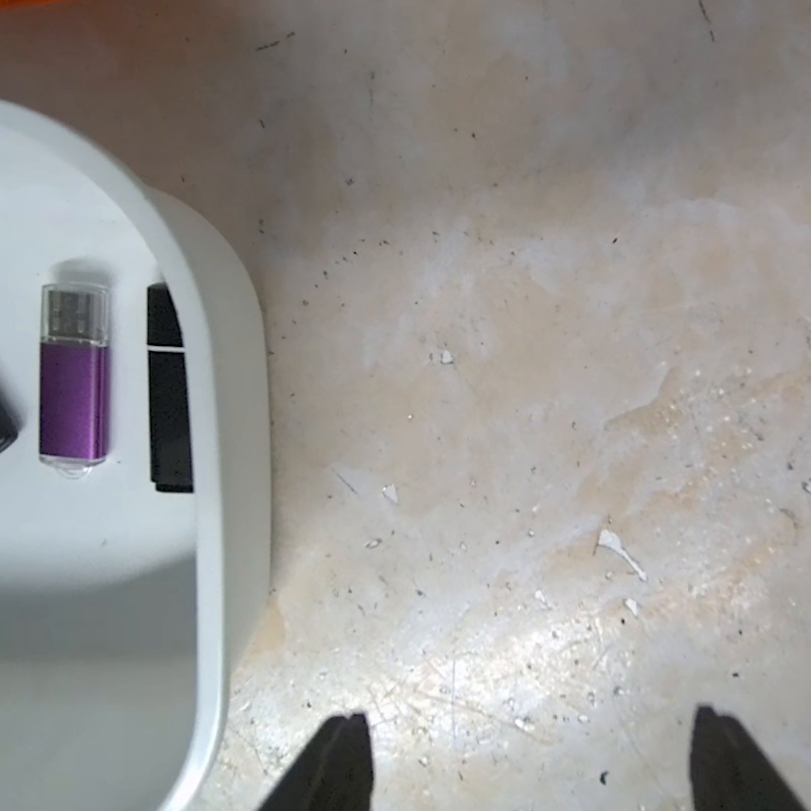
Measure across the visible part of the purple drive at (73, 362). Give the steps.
Real span ≈ 5.4 cm
Opposite edges: (73, 284), (73, 477)
Span in the image = 477 - 284 = 193 px
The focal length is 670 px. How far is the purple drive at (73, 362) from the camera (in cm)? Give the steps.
Distance from the camera = focal length × real span / span in the image = 670 × 5.4 / 193 = 18.7 cm
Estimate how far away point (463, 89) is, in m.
0.193
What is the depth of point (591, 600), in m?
0.214
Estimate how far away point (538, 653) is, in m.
0.216
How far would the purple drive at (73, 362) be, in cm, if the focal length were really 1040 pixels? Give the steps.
Distance from the camera = focal length × real span / span in the image = 1040 × 5.4 / 193 = 29.1 cm
